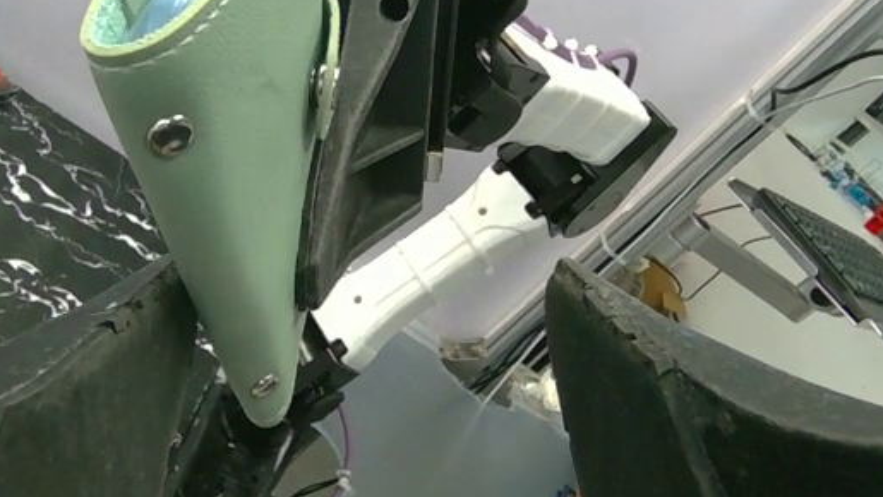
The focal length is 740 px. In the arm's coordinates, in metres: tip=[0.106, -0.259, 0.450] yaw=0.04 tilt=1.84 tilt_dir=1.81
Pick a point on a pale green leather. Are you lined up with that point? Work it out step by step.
Pale green leather: pixel (218, 71)
Going straight down, the gripper lands at: (306, 333)
Gap right in the picture ≈ -0.046 m
Gap up in the picture ≈ -0.028 m, ignoring height (the point only appears above the landing spot because of the viewpoint)
Picture right, in the arm's axes = (cos(yaw), sin(yaw)) = (cos(0.04), sin(0.04)) = (0.999, 0.040)
Picture up, in the arm's axes = (-sin(yaw), cos(yaw)) = (-0.040, 0.999)
Move = gap right × picture right + gap up × picture up = -0.046 × (0.999, 0.040) + (-0.028) × (-0.040, 0.999) = (-0.045, -0.030) m
Goal = tip + move = (0.106, -0.259) + (-0.045, -0.030) = (0.061, -0.289) m
Distance to move = √((-0.045)² + (-0.030)²) = 0.054 m
Lined up (within 0.02 m)? 0.054 ≥ 0.02, so no
